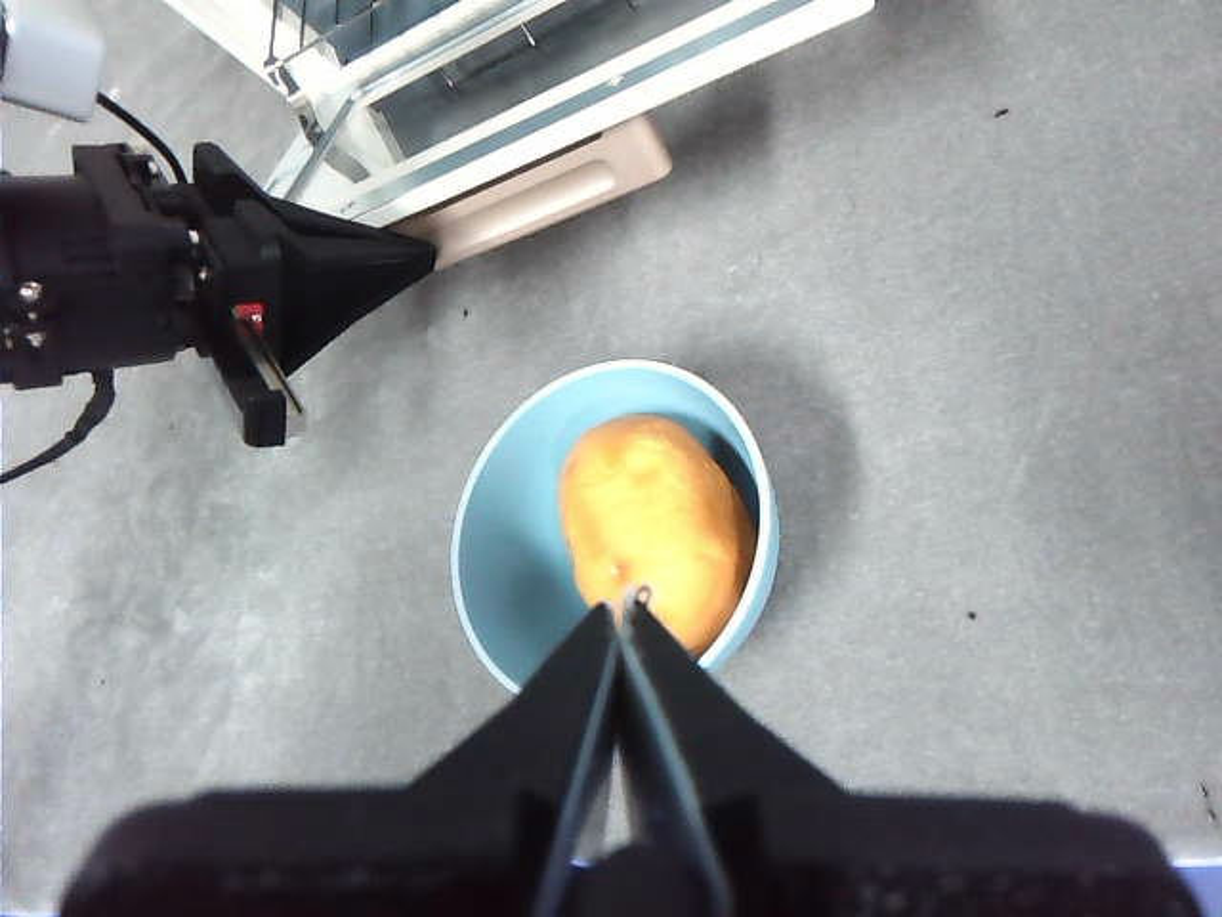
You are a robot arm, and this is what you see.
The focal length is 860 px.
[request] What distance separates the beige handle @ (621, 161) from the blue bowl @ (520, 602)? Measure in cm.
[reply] About 17.5 centimetres
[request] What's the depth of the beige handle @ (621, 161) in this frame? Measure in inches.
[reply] About 13.3 inches
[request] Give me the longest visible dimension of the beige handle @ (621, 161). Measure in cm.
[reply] About 10.3 centimetres
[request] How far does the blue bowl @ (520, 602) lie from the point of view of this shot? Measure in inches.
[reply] About 12.5 inches
